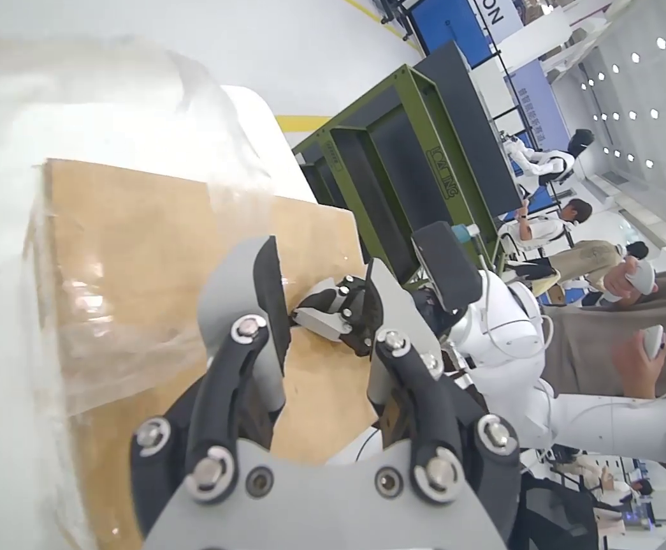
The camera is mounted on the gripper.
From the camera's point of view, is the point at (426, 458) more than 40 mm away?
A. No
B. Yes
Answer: B
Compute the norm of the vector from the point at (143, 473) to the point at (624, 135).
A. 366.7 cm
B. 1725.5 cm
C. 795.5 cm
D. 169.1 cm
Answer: C
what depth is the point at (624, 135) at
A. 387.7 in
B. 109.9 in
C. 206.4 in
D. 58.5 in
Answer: C
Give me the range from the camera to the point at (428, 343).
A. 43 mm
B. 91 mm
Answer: B
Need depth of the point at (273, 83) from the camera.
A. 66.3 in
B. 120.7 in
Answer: A
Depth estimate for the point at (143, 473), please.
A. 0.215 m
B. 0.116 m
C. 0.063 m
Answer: C
